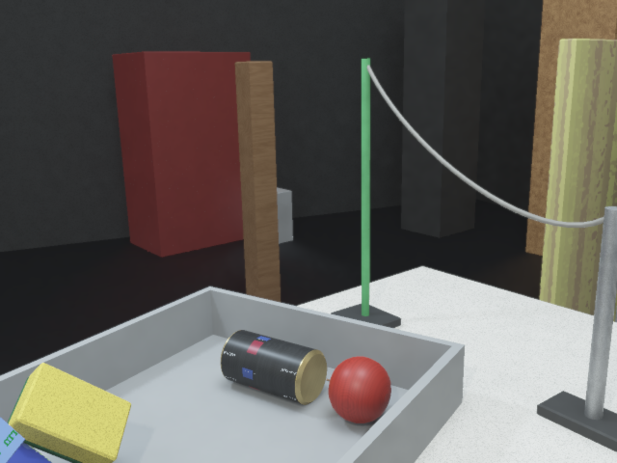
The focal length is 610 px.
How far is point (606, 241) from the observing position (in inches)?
24.43

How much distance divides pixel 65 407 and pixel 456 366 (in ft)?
1.36

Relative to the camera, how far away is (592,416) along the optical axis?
0.67 meters

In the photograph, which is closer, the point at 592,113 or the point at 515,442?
the point at 515,442

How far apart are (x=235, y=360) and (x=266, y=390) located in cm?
5.3

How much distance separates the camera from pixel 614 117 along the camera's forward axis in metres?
1.79

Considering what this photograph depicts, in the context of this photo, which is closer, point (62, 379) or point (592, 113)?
point (62, 379)

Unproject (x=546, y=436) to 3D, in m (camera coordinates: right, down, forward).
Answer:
(0.257, 0.222, 0.664)

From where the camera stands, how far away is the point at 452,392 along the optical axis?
70.0 cm

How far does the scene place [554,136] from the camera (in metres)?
1.68

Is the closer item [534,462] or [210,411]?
[534,462]

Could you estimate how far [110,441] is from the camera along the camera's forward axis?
565mm

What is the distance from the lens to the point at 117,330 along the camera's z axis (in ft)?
2.56

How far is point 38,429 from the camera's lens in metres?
0.53

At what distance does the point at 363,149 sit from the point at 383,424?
1.481 ft

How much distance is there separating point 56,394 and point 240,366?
24.0 centimetres

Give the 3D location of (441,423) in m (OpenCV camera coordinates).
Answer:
(0.147, 0.213, 0.680)

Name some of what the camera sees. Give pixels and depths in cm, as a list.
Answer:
- sponge (69, 417): 55.2 cm
- can (274, 367): 72.1 cm
